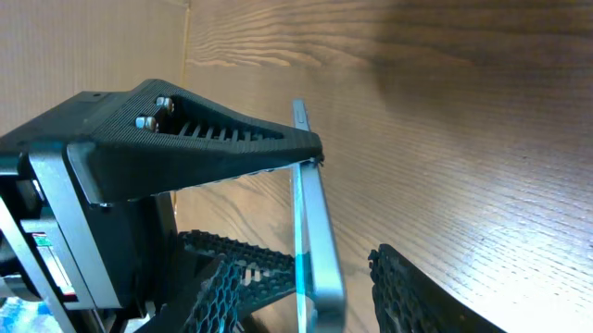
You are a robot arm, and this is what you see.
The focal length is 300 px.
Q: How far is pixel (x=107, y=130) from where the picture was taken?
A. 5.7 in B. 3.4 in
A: B
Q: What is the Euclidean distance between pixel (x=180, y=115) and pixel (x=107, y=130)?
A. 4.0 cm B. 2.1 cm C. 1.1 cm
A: A
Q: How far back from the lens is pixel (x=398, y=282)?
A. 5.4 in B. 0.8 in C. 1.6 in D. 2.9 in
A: D
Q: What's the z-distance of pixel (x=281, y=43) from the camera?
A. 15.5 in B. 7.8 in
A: A
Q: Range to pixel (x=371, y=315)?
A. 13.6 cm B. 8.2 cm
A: B
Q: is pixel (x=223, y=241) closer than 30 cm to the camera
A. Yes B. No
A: A
